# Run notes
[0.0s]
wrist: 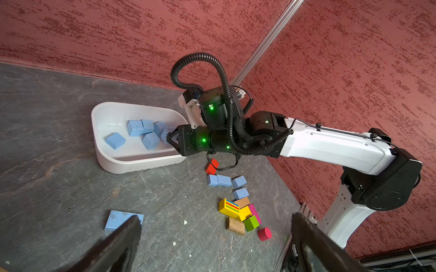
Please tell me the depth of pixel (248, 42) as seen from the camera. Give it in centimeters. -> The image puts pixel (248, 42) at a depth of 76.6 cm.
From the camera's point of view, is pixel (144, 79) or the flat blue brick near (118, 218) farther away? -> Of the flat blue brick near (118, 218) and pixel (144, 79), the camera is farther from pixel (144, 79).
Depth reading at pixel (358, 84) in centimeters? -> The distance from the camera to pixel (358, 84) is 62.4 cm.
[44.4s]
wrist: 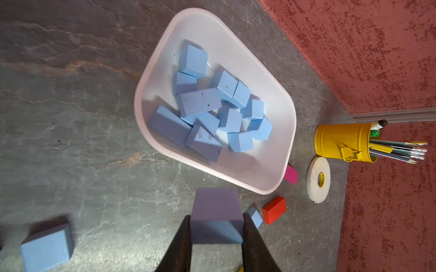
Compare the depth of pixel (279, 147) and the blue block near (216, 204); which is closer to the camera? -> Of the two, pixel (279, 147) and the blue block near (216, 204), the one nearest the camera is the blue block near (216, 204).
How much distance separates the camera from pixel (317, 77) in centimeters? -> The scene depth at pixel (317, 77) is 45.3 cm.
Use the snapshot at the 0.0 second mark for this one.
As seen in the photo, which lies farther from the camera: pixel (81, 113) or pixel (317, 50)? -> Seen from the camera, of pixel (81, 113) and pixel (317, 50) the further one is pixel (317, 50).
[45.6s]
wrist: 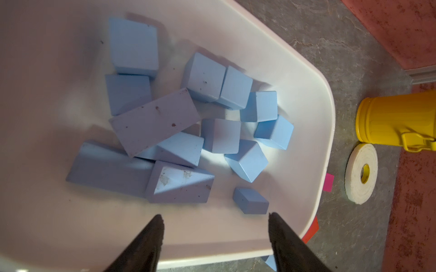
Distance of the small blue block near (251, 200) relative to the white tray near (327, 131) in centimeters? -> The estimated distance from the small blue block near (251, 200) to the white tray near (327, 131) is 10.8 cm.
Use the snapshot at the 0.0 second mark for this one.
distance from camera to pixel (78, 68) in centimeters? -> The distance from the camera to pixel (78, 68) comes out to 44.7 cm.
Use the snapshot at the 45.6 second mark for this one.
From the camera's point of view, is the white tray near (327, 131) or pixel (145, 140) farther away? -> In terms of distance to the camera, between pixel (145, 140) and the white tray near (327, 131) the larger belongs to the white tray near (327, 131).
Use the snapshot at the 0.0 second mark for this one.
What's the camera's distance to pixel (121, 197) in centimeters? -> Pixel (121, 197) lies at roughly 32.2 cm from the camera.
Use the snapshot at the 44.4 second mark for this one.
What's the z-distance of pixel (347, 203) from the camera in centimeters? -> From where the picture was taken, pixel (347, 203) is about 59.4 cm away.
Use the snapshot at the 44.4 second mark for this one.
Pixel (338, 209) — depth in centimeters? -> The scene depth at pixel (338, 209) is 53.3 cm.
